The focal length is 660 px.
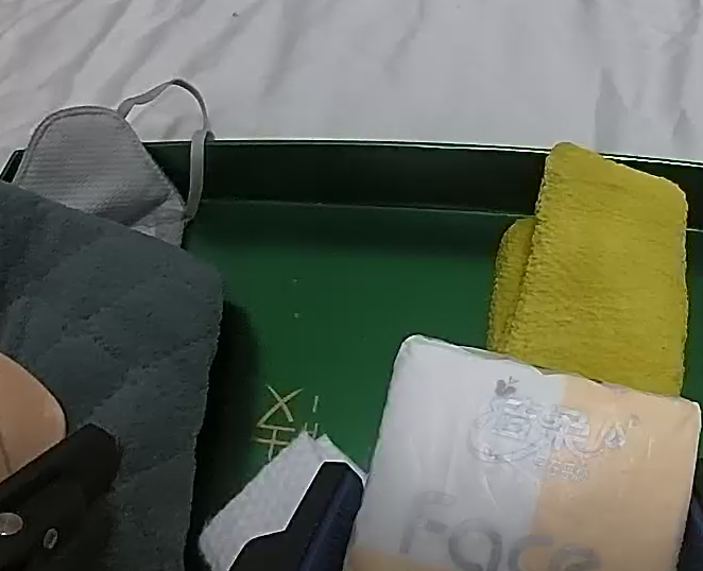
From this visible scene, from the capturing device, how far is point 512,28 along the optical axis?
286mm

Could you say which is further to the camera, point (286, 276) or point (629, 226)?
point (286, 276)

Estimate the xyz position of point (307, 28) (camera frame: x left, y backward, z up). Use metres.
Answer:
(0.026, -0.309, 0.125)

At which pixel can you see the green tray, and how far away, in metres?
(353, 240), 0.234 metres

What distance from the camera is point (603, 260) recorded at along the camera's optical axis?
16.2cm

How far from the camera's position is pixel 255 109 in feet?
0.921

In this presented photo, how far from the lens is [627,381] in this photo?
142 mm

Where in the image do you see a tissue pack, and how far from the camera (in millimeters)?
(513, 536), 94 millimeters

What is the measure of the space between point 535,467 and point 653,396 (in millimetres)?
23

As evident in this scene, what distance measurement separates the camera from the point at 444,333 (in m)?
0.207

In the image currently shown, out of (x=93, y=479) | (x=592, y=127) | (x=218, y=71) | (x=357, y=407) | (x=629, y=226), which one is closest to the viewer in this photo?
(x=93, y=479)

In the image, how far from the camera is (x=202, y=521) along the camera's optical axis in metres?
0.189

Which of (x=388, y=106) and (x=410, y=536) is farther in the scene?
(x=388, y=106)

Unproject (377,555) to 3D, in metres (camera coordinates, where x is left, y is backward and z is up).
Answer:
(-0.003, -0.097, -0.041)

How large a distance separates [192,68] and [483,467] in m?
0.268

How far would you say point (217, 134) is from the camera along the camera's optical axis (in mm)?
276

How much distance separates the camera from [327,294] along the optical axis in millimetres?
224

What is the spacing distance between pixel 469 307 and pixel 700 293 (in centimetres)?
7.9

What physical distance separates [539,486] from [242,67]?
0.845 feet
